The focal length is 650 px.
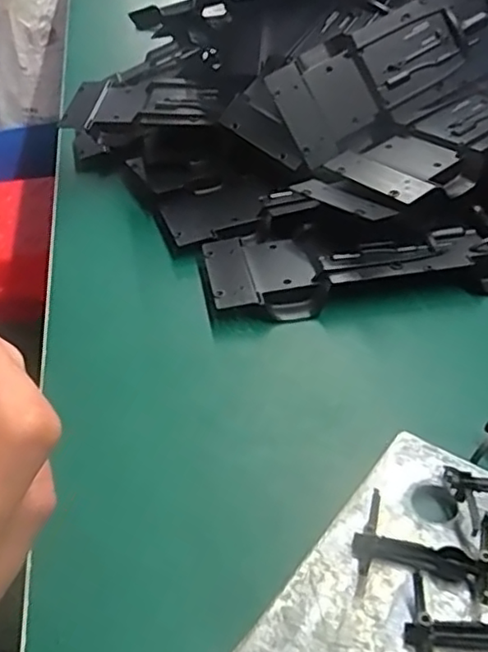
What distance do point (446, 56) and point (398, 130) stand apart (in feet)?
0.23

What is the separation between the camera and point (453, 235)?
1.337 ft

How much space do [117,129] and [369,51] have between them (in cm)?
19.8

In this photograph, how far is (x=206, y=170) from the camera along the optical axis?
496 millimetres

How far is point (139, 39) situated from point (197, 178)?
1061mm

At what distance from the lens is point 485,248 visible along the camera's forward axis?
1.297 ft

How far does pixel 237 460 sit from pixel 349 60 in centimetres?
29.4

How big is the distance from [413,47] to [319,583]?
1.202ft

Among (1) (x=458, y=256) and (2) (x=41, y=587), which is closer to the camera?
(2) (x=41, y=587)

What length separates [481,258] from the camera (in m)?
0.39

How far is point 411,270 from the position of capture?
0.39 meters

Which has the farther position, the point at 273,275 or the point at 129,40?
the point at 129,40

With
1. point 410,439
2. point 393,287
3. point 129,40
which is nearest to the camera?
point 410,439

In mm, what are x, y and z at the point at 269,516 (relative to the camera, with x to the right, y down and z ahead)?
(10, 79, 280)

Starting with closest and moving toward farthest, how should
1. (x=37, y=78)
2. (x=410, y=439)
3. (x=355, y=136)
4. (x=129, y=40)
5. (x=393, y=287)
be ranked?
(x=410, y=439) < (x=393, y=287) < (x=355, y=136) < (x=129, y=40) < (x=37, y=78)

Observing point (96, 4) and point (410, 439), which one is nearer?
point (410, 439)

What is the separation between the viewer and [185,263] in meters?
0.43

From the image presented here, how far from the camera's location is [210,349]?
1.206 ft

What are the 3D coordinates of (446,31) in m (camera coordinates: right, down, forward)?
(0.143, -0.208, 0.453)

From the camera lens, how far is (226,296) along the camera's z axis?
1.236 feet

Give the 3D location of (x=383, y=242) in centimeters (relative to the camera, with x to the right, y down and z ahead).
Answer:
(8.4, -5.2, 39.9)

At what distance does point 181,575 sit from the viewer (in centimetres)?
26.6

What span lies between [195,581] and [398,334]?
18.1cm
